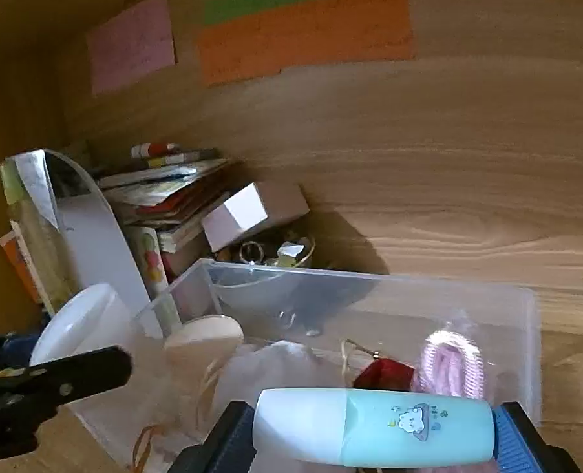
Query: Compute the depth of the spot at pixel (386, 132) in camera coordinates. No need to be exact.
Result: 33 centimetres
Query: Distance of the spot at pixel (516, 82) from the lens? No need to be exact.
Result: 26 centimetres
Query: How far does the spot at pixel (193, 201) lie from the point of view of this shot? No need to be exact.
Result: 36 centimetres
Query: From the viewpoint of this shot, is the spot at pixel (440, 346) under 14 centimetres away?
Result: No
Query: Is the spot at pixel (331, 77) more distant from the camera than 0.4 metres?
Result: No
